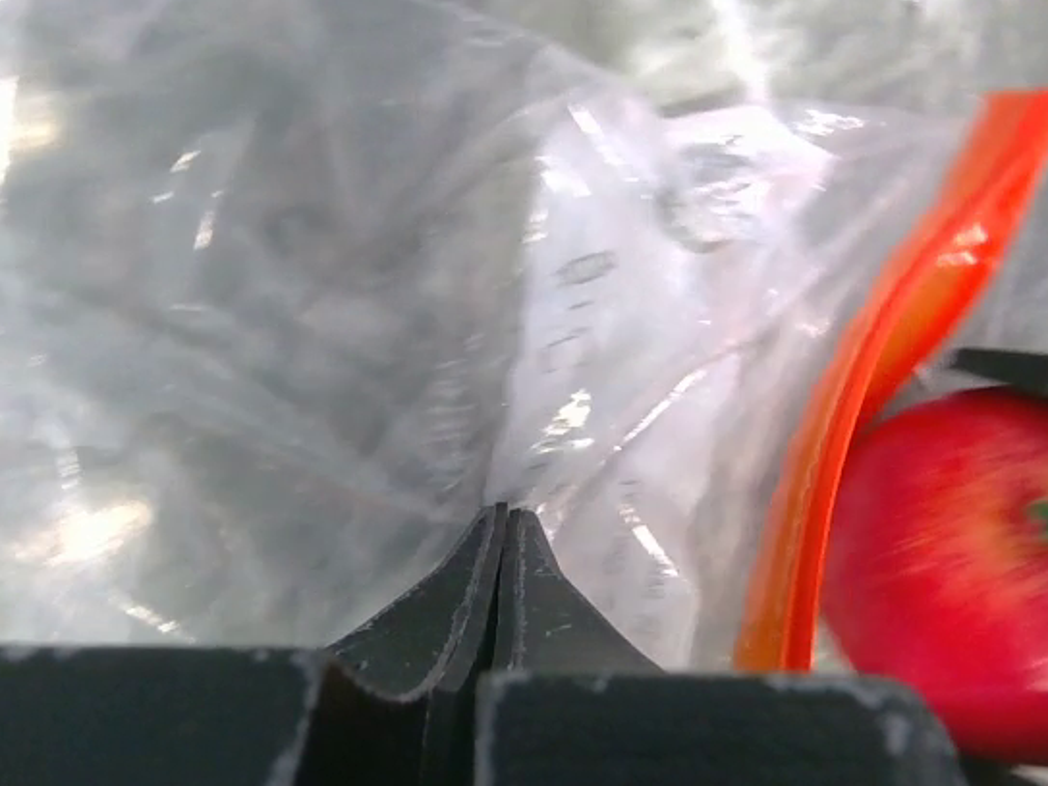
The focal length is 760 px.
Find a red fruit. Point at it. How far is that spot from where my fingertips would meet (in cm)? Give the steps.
Where the fingertips would meet: pixel (507, 525), depth ≈ 14.9 cm
Red fruit: pixel (992, 570), depth ≈ 13.7 cm
Ahead = object depth - fingertip depth = 13.7 - 14.9 = -1.2 cm
Right of the fingertips ≈ 8.9 cm
Down from the fingertips ≈ 0.7 cm
Total distance = √(ahead² + right² + down²) = √((-1.2)² + 8.9² + 0.7²) = 9.0 cm
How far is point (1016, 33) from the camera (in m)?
0.156
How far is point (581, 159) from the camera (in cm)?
12.9
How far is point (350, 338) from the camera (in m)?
0.125
